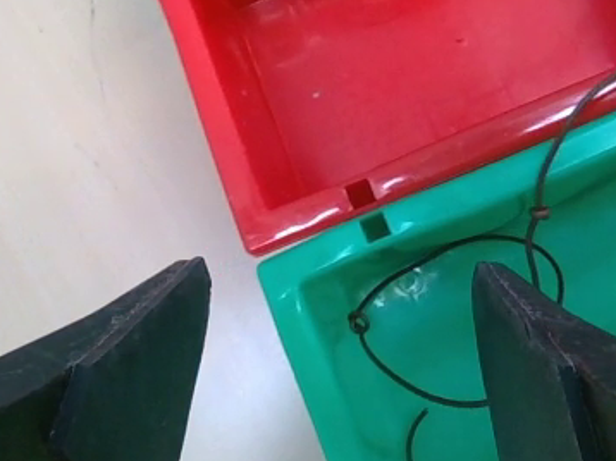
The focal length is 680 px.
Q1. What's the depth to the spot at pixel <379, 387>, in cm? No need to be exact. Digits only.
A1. 24

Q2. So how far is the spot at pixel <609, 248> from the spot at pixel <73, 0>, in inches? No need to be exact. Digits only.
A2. 9

